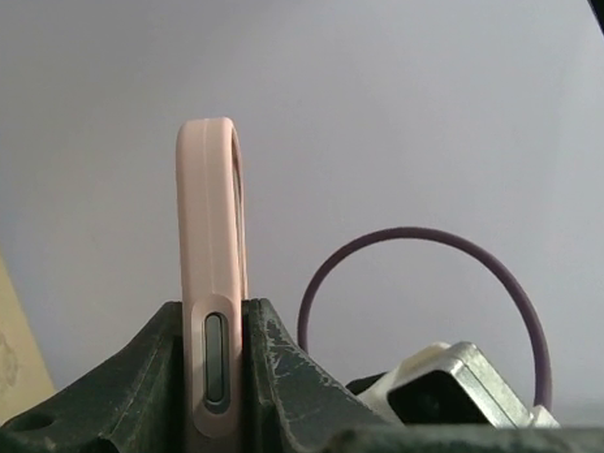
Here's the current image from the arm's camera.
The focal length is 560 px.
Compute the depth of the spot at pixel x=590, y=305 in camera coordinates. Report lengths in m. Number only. 0.841
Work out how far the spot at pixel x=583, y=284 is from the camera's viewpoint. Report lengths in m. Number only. 0.841
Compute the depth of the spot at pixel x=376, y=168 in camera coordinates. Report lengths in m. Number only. 0.815
